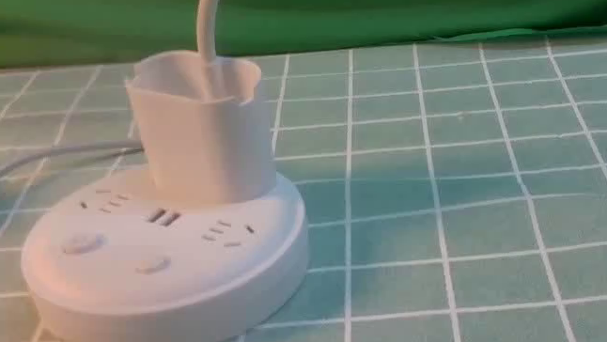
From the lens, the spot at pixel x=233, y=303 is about 378 mm away.
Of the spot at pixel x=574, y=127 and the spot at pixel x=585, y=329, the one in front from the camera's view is the spot at pixel x=585, y=329.
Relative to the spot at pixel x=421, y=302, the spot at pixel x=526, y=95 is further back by 167 mm.
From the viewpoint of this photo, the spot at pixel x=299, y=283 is 408 mm away.
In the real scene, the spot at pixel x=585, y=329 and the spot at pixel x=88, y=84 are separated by 417 mm, point to point.
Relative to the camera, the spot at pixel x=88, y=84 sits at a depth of 642 mm.
